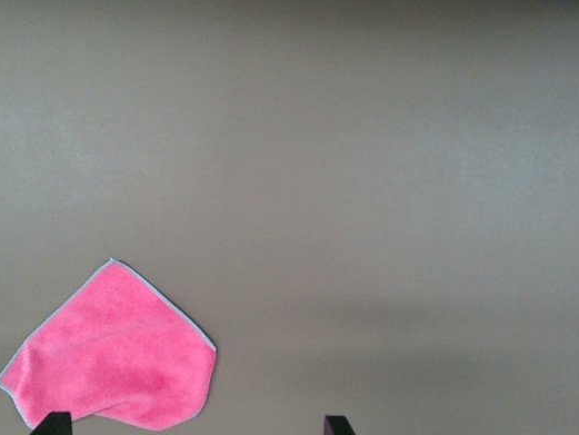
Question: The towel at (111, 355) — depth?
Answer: 55.2 cm.

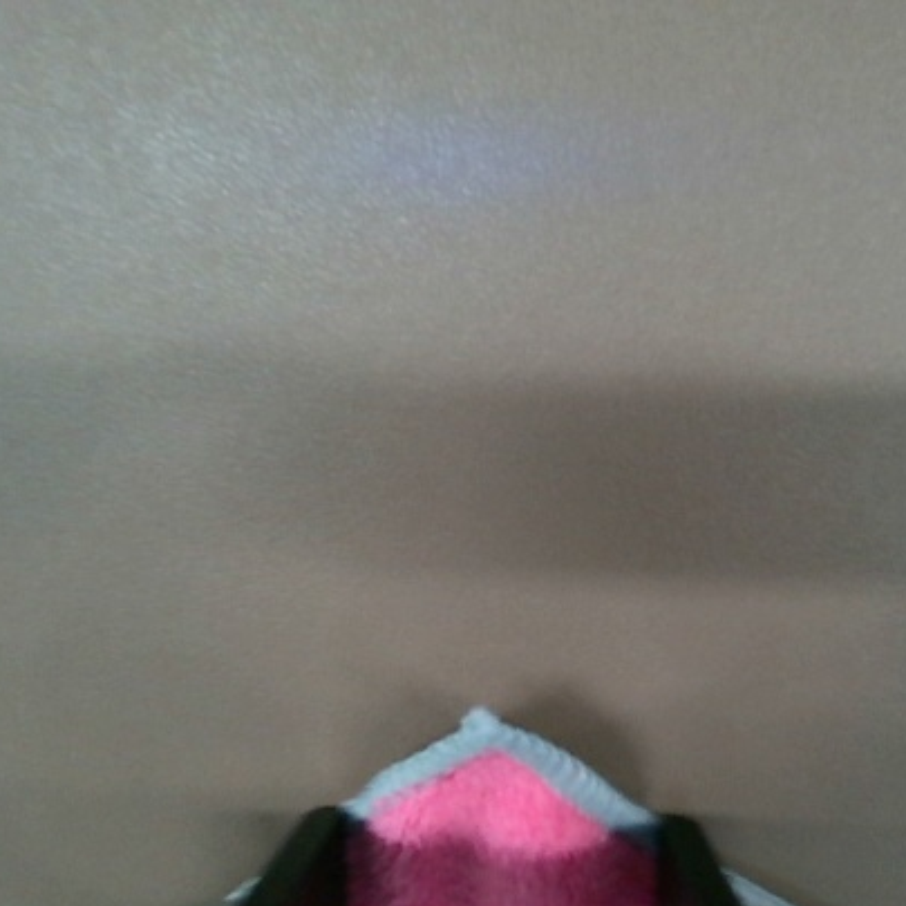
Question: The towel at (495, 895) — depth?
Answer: 13.7 cm.

